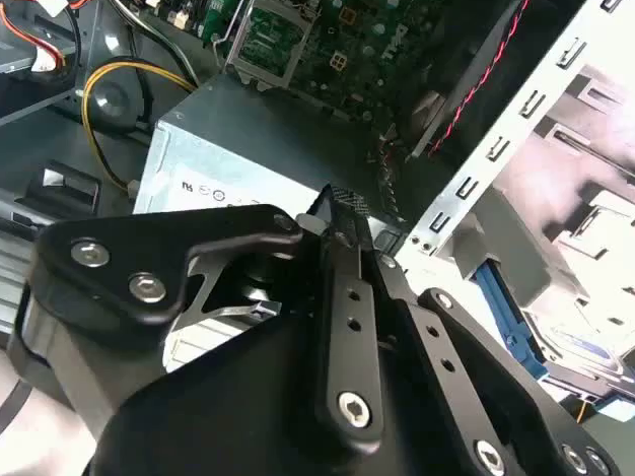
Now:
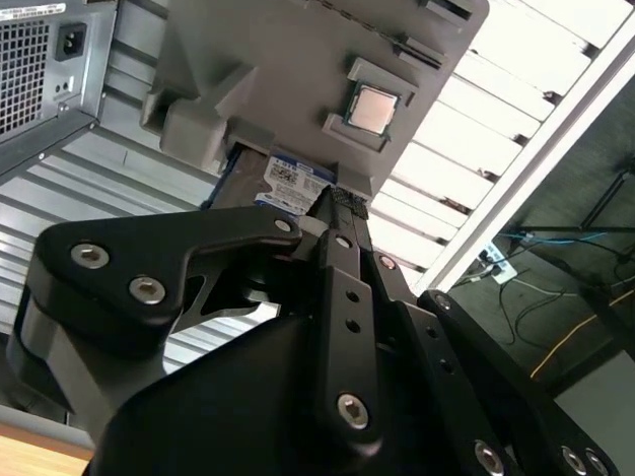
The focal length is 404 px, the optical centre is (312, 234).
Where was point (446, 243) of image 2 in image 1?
[622, 323]
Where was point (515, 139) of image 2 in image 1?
out of view
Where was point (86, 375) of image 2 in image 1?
on the gripper
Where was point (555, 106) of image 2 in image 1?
out of view
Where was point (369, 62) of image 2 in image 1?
[611, 193]
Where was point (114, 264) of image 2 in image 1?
on the gripper
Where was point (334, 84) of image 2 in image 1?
[568, 205]
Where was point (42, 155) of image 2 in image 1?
hidden
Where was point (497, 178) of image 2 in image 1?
out of view
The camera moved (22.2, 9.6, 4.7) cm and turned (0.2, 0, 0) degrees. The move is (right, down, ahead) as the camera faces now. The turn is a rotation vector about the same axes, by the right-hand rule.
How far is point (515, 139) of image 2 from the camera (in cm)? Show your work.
Same point in image 1: out of view, so can't triangulate
Estimated depth ~ 35.3 cm
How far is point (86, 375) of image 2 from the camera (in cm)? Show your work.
Same point in image 1: it moves with the camera, so can't triangulate
Estimated depth ~ 6.5 cm
